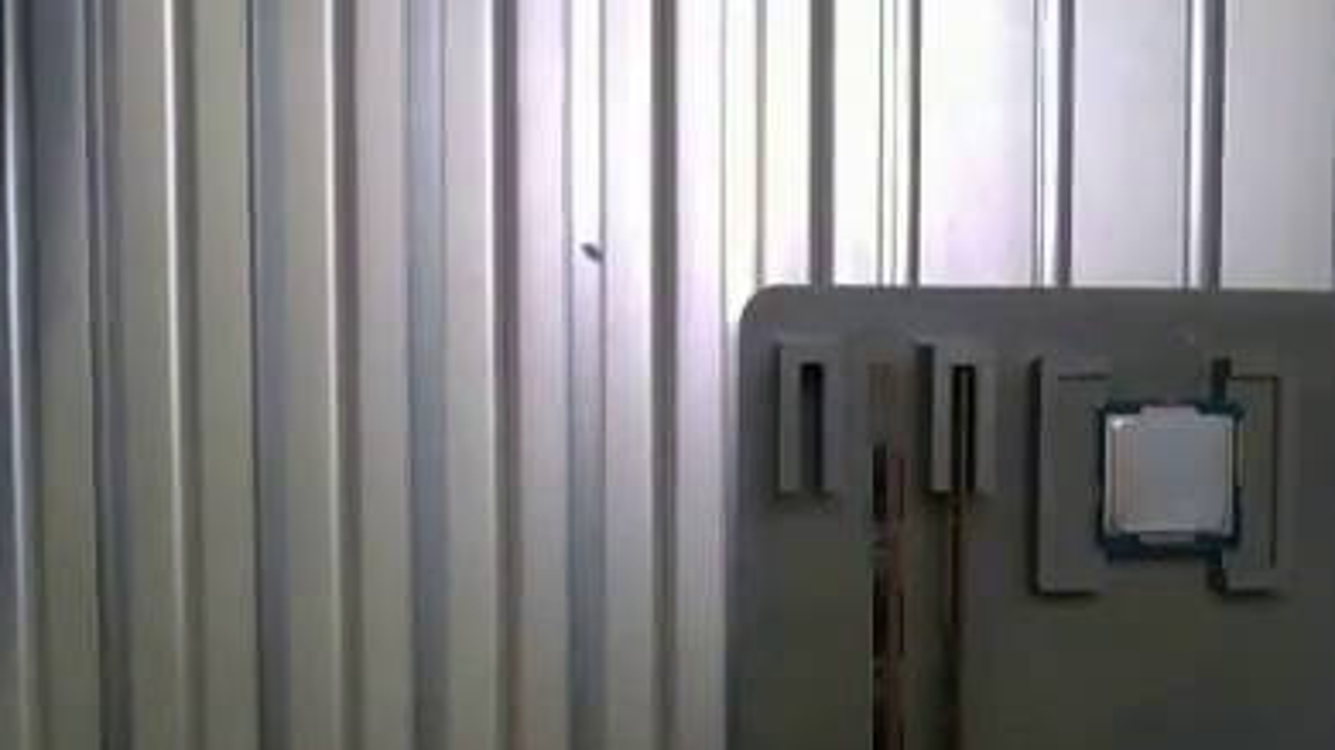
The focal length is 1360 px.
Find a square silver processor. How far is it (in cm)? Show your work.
Position in the image: (1168, 450)
Endpoints: (1170, 405), (1170, 542)
Size in pixels = 542 - 405 = 137 px
Physical size ≈ 3.3 cm
Distance = focal length * physical size / size in pixels = 1360 * 3.3 / 137 = 32.8 cm
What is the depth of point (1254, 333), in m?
0.339
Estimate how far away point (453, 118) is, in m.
0.339
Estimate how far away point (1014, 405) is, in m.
0.335
